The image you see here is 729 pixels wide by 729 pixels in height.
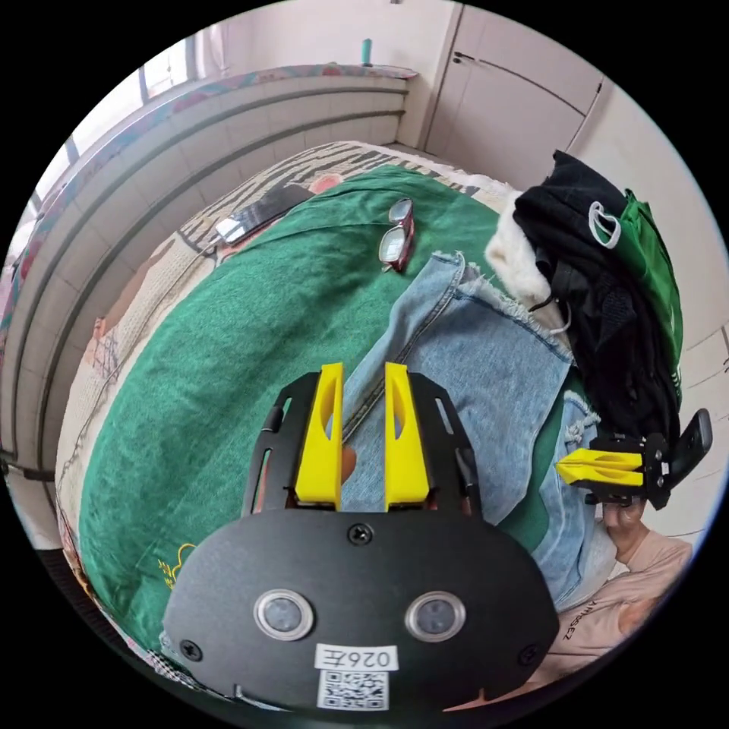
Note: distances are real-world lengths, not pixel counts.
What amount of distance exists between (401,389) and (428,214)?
351mm

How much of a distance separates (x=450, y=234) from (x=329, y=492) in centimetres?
37.2

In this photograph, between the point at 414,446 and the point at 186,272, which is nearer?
the point at 414,446

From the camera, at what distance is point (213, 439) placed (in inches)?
7.22

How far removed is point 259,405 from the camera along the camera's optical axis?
0.659ft

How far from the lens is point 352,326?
23.5 cm

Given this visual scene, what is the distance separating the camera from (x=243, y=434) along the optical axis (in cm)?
19.0

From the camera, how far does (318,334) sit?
0.23 m

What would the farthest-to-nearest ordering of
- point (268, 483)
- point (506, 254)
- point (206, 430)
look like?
point (506, 254) > point (206, 430) > point (268, 483)

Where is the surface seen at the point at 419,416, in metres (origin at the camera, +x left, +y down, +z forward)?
(-0.023, 0.019, 0.090)

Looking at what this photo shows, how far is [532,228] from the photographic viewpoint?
19.7 centimetres

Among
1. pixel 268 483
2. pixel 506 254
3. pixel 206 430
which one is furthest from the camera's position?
pixel 506 254

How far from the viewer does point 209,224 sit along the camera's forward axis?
29.8cm

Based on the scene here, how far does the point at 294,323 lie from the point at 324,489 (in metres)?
0.20

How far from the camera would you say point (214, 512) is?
162 millimetres

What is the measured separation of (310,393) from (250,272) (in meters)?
0.22

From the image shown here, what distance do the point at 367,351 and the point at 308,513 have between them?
187 mm

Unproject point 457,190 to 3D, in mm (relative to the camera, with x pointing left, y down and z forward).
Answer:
(-189, -375, 327)

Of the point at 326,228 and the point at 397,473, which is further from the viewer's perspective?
the point at 326,228

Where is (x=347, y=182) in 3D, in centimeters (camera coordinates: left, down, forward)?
(3.7, -36.2, 31.5)

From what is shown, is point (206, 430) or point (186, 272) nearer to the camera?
point (206, 430)

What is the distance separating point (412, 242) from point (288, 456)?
0.32m

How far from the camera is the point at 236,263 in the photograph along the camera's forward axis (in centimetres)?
22.9
